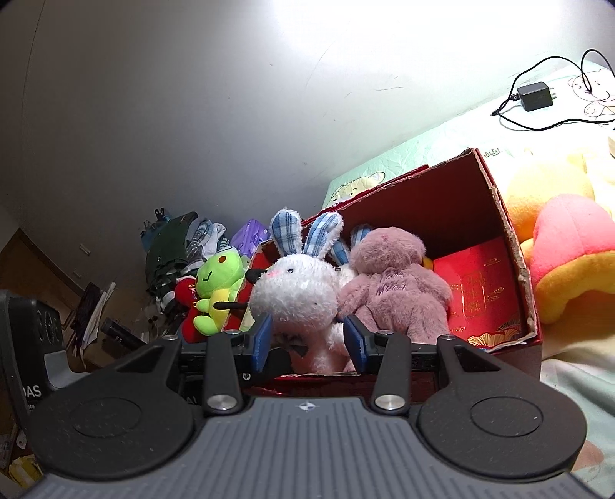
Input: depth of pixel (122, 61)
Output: Pixel (122, 61) has a depth from the camera of 543 mm.
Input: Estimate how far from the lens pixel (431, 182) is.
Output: Pixel (431, 182) lies at roughly 251 mm from the camera.
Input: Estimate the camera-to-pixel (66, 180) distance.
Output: In camera coordinates, pixel (66, 180) has a depth of 943 mm.
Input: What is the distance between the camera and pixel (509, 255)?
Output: Seen from the camera, pixel (509, 255) lies at a depth of 212 mm.
